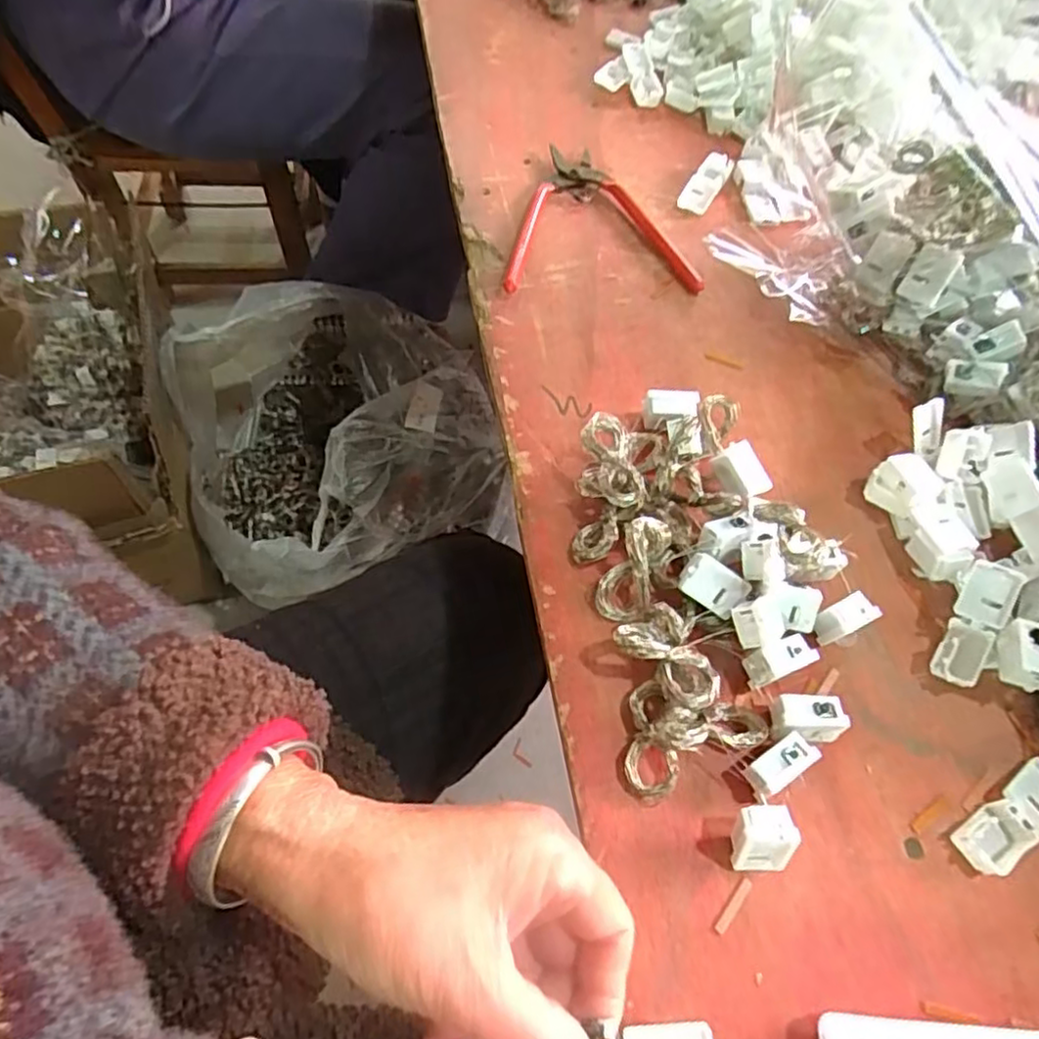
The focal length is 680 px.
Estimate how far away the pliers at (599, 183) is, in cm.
43.6
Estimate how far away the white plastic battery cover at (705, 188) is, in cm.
46.8
